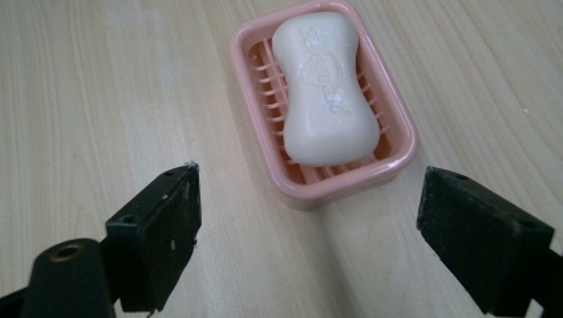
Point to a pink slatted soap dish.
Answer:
(397, 157)

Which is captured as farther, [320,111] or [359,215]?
[359,215]

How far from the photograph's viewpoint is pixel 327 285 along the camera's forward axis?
16.8 cm

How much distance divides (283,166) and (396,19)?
0.471 feet

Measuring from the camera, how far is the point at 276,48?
0.165 metres

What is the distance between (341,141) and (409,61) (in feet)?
0.329

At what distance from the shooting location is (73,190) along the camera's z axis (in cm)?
19.6

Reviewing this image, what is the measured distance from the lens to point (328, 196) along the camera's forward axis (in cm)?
15.5

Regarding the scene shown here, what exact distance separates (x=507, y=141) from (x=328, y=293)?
14.6cm

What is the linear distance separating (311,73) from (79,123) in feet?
0.571

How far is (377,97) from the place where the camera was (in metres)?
0.169

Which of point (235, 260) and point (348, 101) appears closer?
point (348, 101)

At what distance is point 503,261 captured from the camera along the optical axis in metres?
0.065

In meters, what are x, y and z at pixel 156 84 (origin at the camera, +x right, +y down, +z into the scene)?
(-0.092, -0.056, 0.212)

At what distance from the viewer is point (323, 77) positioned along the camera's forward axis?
15.0 cm

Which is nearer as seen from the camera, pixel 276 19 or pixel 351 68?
pixel 351 68

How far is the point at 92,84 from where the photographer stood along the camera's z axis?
0.217 meters

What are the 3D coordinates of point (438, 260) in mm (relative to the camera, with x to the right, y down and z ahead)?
(92, 58, 166)
